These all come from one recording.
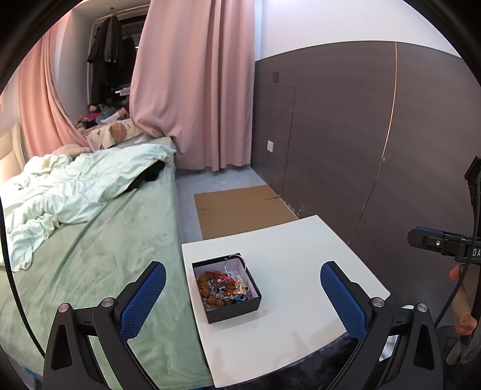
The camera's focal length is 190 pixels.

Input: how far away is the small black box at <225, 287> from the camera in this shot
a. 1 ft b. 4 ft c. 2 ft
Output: a
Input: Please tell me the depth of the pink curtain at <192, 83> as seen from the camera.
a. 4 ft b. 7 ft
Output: a
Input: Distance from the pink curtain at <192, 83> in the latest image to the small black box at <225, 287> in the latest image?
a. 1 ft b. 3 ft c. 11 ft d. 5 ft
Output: d
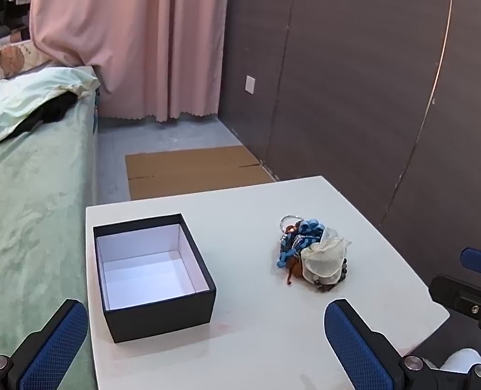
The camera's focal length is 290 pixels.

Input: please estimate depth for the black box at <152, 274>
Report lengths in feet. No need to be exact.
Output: 1 ft
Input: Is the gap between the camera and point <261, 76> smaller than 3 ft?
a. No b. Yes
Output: a
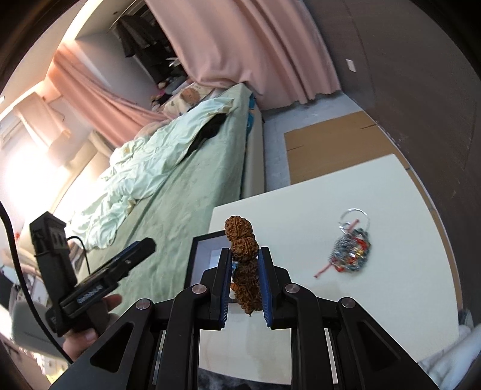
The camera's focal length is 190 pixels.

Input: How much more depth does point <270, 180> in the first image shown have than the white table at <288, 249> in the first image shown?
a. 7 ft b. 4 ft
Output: b
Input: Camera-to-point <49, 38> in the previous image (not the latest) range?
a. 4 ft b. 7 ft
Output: a
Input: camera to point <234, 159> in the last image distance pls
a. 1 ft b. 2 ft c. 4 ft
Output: b
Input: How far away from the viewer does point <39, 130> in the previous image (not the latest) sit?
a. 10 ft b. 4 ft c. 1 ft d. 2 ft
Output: d
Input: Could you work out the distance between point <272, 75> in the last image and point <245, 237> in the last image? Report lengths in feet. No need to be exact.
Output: 5 ft
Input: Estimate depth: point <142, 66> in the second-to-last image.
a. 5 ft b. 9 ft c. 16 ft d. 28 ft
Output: a
